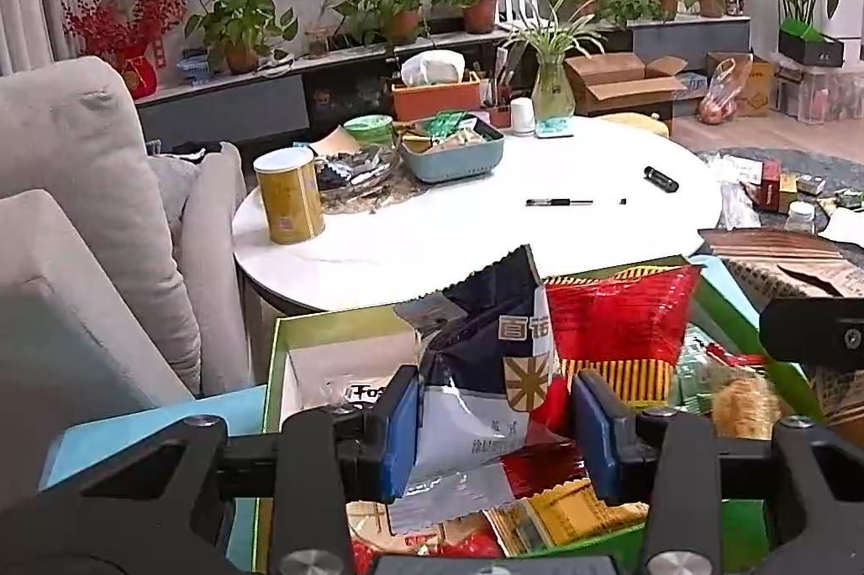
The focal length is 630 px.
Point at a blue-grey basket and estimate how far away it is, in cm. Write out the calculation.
Location: (449, 164)
Endpoints: (408, 166), (503, 141)
Size in pixels = sqrt((503 - 408)**2 + (166 - 141)**2) = 98 px
Physical size ~ 15.6 cm
Distance = focal length * physical size / size in pixels = 630 * 15.6 / 98 = 100.3 cm
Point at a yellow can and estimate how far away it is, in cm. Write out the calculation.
Location: (285, 172)
Endpoints: (281, 150), (303, 240)
Size in pixels = sqrt((303 - 281)**2 + (240 - 150)**2) = 93 px
Physical size ~ 12.9 cm
Distance = focal length * physical size / size in pixels = 630 * 12.9 / 93 = 87.4 cm
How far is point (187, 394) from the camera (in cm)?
57.7
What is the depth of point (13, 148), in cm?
35.1
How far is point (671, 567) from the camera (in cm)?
6.1
